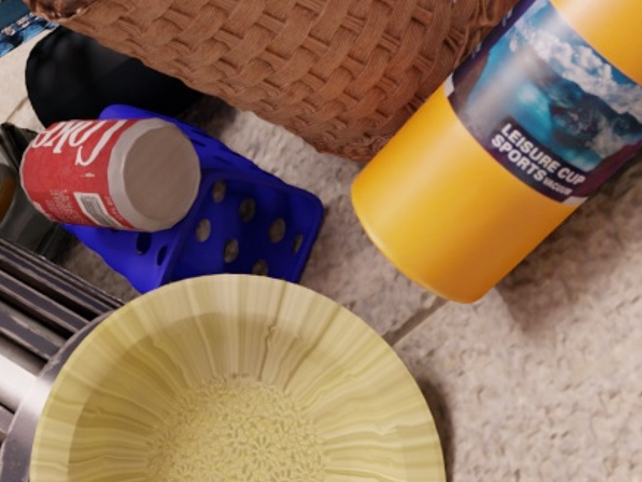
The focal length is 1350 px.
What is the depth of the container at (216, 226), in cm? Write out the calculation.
Edge pixels: (65, 228), (324, 208)
Physical size ≈ 14.0 cm
Size in the image = √((324 − 65)² + (228 − 208)²) = 260 px
Depth = focal length × physical size ÷ size in the image = 1350 × 14.0 ÷ 260 = 72.7 cm
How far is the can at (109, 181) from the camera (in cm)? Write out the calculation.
Edge pixels: (20, 174), (201, 174)
Physical size ≈ 9.0 cm
Size in the image = 201 − 20 = 181 px
Depth = focal length × physical size ÷ size in the image = 1350 × 9.0 ÷ 181 = 67.1 cm
